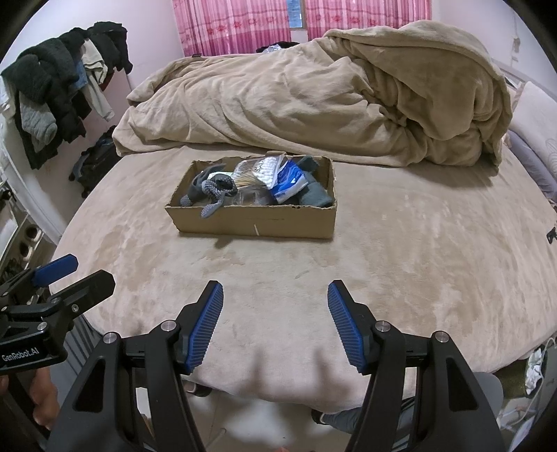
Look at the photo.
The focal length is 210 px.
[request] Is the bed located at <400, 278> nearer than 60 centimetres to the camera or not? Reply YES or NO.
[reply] YES
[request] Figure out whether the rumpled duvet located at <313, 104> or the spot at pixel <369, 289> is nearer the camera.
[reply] Should be the spot at pixel <369, 289>.
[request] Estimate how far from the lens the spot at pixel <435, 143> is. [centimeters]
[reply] The depth is 38.7 centimetres.
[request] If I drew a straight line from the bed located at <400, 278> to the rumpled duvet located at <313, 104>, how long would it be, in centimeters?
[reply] Looks like 35.3 centimetres.
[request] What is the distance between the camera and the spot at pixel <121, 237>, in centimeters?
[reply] That's 35.3 centimetres.
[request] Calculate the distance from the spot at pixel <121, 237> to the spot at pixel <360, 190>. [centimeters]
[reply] That's roughly 48.2 centimetres.
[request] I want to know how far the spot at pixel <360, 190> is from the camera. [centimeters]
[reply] Around 38.0 centimetres.
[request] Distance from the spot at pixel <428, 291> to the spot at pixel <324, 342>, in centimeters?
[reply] Roughly 16.7 centimetres.
